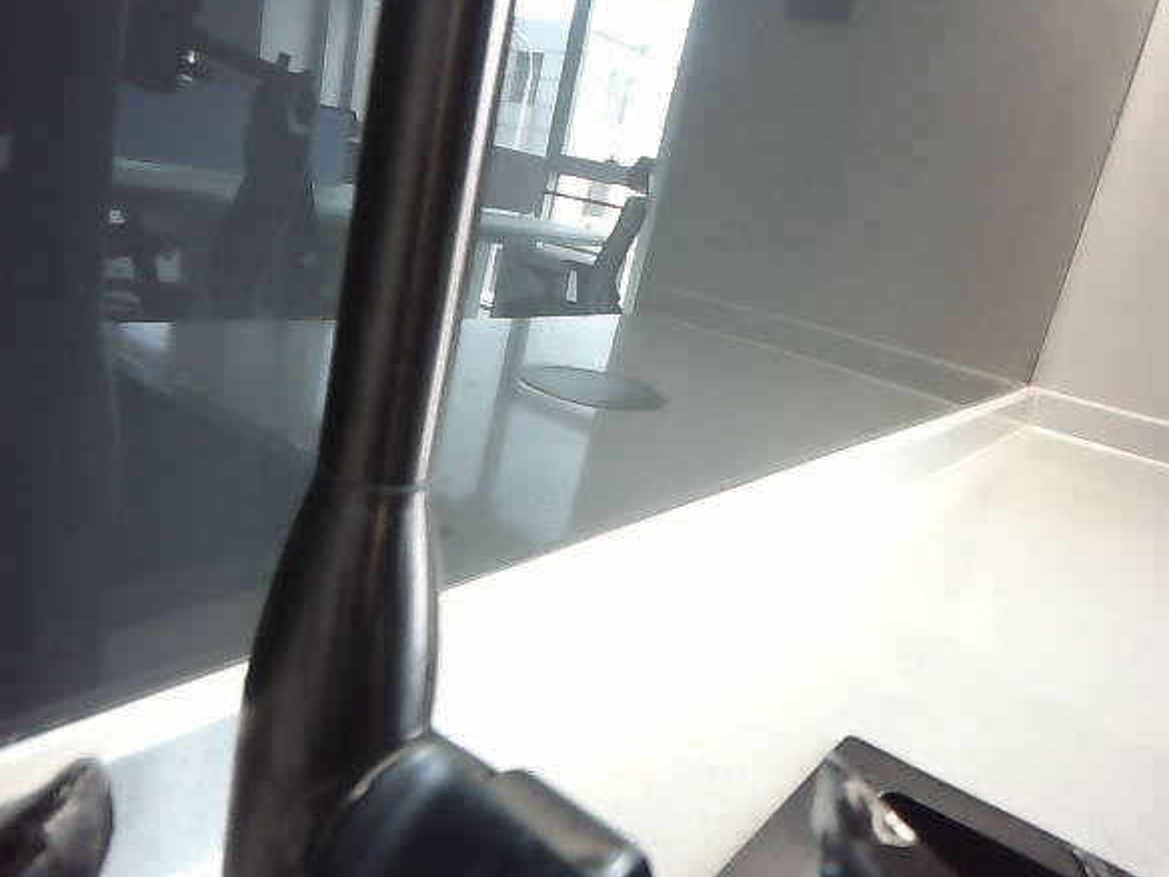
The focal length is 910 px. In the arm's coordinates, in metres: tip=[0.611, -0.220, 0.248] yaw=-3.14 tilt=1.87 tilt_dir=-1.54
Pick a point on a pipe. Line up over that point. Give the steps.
Pipe: at (379, 447)
Spot straight below the gripper: below the picture
Error right in the picture ≈ -0.025 m
Error up in the picture ≈ 0.088 m
Picture right, in the arm's axes = (cos(yaw), sin(yaw)) = (cos(-3.14), sin(-3.14)) = (-1.000, -0.002)
Picture up, in the arm's axes = (-sin(yaw), cos(yaw)) = (0.002, -1.000)
Move = error right * picture right + error up * picture up = -0.025 * (-1.000, -0.002) + 0.088 * (0.002, -1.000) = (0.025, -0.088) m
Goal = tip + move = (0.611, -0.220) + (0.025, -0.088) = (0.636, -0.308) m
Length of the move = sqrt(0.025^2 + (-0.088)^2) = 0.091 m
Lined up to begin with (within 0.02 m)? 0.091 >= 0.02, so no
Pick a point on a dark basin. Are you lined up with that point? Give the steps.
Dark basin: at (1009, 859)
Spot straight below the gripper: below the picture
Error right in the picture ≈ 0.197 m
Error up in the picture ≈ 0.212 m
Picture right, in the arm's axes = (cos(yaw), sin(yaw)) = (cos(-3.14), sin(-3.14)) = (-1.000, -0.002)
Picture up, in the arm's axes = (-sin(yaw), cos(yaw)) = (0.002, -1.000)
Move = error right * picture right + error up * picture up = 0.197 * (-1.000, -0.002) + 0.212 * (0.002, -1.000) = (-0.197, -0.212) m
Goal = tip + move = (0.611, -0.220) + (-0.197, -0.212) = (0.414, -0.432) m
Length of the move = sqrt((-0.197)^2 + (-0.212)^2) = 0.289 m
Lined up (within 0.02 m)? 0.289 >= 0.02, so no
